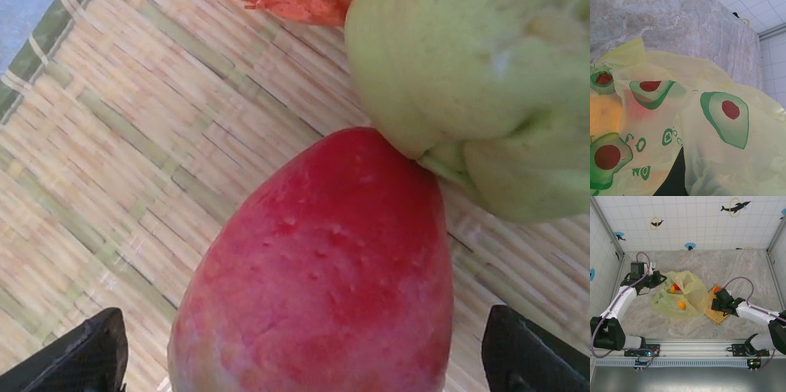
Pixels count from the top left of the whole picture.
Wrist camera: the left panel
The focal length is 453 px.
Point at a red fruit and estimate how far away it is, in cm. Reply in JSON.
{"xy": [316, 294], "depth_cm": 7.9}
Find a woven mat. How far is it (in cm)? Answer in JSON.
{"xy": [98, 180], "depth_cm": 14.2}
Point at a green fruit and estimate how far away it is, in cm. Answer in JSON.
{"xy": [512, 65], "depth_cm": 6.3}
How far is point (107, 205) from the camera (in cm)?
14.1
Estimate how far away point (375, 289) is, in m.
0.081
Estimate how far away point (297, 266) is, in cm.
8.2
